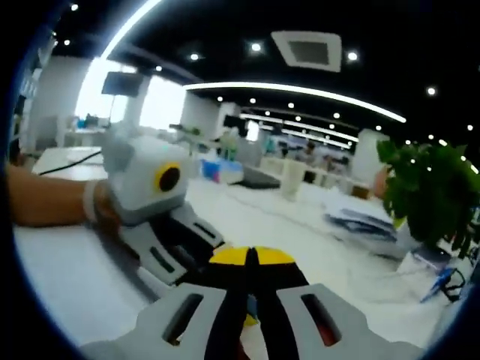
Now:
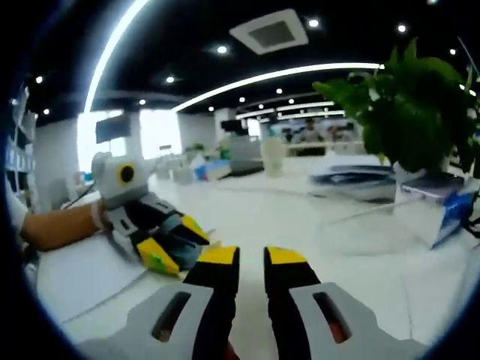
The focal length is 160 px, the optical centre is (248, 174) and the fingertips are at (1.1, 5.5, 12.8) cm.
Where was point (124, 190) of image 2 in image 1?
[157, 199]
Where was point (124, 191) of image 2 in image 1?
[155, 201]
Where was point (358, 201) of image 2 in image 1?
[373, 254]
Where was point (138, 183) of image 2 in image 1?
[176, 192]
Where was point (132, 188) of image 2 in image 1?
[167, 199]
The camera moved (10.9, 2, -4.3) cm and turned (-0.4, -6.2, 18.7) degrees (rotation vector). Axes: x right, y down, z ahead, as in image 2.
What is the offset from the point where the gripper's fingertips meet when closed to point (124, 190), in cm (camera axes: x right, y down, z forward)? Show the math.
Match in image 1: (157, 199)
Lens distortion: too large to triangulate
Estimated depth ~ 16.2 cm
Right of the camera ~ -16.2 cm
Down from the camera ~ 2.0 cm
Offset = (right, down, depth) - fingertips = (-16.2, 2.0, 16.2) - (1.1, 5.5, 12.8) = (-17.3, -3.5, 3.4) cm
Would the fingertips close on that exact spot? no
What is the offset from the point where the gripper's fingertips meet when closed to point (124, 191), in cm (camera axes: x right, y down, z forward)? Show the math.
Match in image 1: (155, 201)
Lens distortion: too large to triangulate
Estimated depth ~ 16.1 cm
Right of the camera ~ -16.3 cm
Down from the camera ~ 2.2 cm
Offset = (right, down, depth) - fingertips = (-16.3, 2.2, 16.1) - (1.1, 5.5, 12.8) = (-17.4, -3.3, 3.3) cm
Would the fingertips close on that exact spot? no
